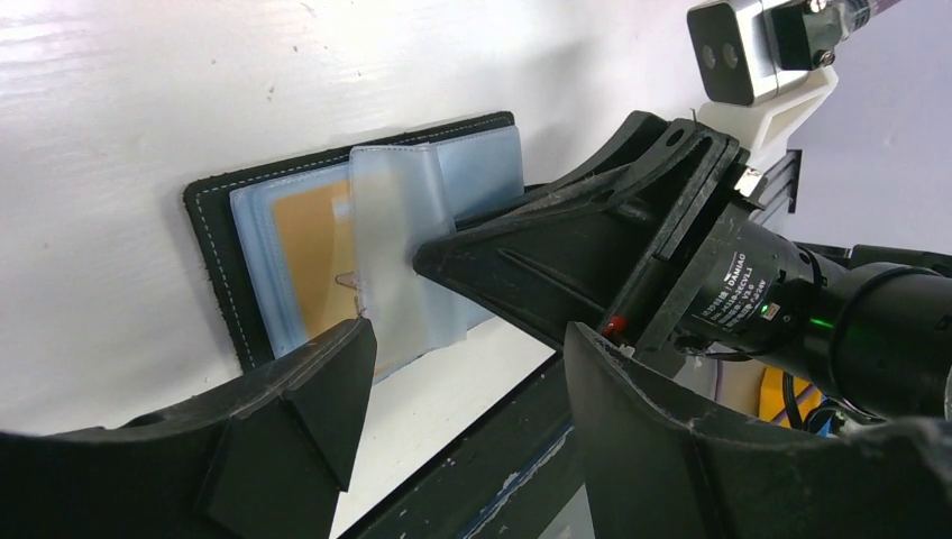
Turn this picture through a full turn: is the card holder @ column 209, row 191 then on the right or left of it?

left

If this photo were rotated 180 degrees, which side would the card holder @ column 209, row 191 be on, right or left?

right

